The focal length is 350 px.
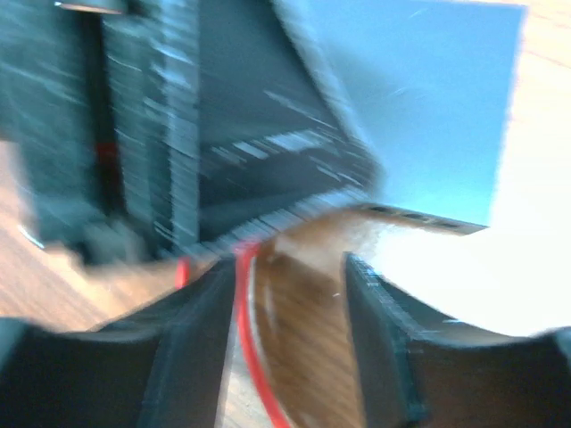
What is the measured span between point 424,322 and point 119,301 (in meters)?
0.165

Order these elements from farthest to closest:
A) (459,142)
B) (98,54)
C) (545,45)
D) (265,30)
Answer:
(545,45)
(459,142)
(265,30)
(98,54)

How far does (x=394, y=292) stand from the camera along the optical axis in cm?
10.6

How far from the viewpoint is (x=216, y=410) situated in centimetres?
10.7

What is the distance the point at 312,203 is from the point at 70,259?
0.159m

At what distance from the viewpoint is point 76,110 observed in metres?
0.060

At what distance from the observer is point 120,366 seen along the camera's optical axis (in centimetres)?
4.8

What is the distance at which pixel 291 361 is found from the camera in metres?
0.168

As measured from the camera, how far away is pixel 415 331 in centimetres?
7.5

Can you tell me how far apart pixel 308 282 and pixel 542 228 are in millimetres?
111

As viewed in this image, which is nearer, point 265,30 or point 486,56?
point 265,30

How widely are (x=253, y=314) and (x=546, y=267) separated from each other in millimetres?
137

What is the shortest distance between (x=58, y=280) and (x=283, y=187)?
0.166 meters

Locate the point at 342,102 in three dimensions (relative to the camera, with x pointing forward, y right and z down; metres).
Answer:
(0.160, 0.023, -0.054)

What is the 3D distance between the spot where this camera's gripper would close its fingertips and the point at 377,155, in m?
0.060

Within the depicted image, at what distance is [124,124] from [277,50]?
1.73 inches

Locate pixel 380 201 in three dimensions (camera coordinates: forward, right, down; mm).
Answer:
(150, 38, -8)

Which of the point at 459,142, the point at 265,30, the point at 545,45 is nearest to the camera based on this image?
the point at 265,30

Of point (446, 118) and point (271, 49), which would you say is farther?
point (446, 118)

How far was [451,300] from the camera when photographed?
160mm

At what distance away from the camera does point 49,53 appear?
0.056 metres

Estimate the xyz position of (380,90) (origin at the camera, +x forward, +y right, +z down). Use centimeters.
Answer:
(15.7, 3.9, -5.8)

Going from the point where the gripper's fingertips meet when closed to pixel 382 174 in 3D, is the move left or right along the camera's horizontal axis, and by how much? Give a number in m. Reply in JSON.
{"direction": "right", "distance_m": 0.040}

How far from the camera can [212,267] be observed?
0.127 meters

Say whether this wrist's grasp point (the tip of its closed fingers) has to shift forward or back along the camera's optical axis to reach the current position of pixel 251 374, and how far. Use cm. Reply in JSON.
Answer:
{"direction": "forward", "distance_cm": 2.1}

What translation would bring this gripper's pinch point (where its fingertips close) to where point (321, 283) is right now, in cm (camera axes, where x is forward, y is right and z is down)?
(2.2, 1.6, 1.3)
